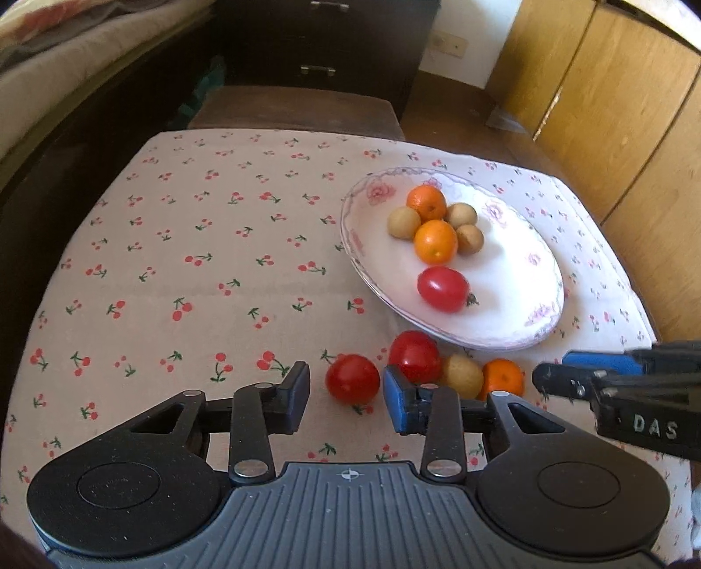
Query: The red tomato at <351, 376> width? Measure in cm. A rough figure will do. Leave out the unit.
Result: 3
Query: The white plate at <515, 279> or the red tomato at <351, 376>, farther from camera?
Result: white plate
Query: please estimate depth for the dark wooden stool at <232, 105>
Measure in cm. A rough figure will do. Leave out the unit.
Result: 37
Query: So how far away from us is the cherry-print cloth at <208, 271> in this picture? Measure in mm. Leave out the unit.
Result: 209
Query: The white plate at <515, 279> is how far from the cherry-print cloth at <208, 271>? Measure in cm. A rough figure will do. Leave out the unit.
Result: 24
